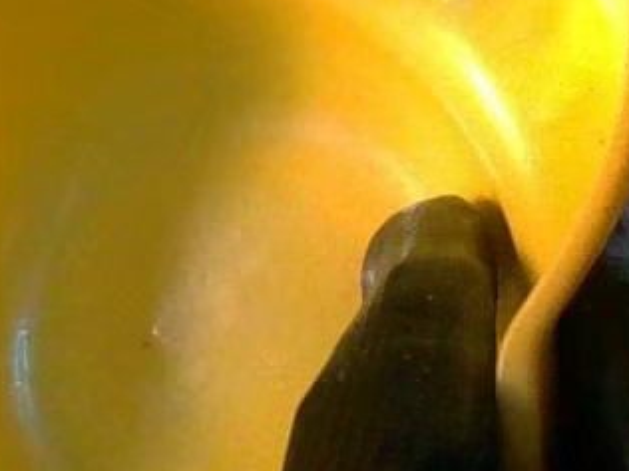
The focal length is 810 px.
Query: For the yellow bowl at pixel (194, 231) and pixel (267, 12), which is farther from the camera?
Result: yellow bowl at pixel (194, 231)
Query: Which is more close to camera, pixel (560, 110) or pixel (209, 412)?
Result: pixel (560, 110)
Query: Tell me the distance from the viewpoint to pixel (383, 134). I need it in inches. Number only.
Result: 4.3
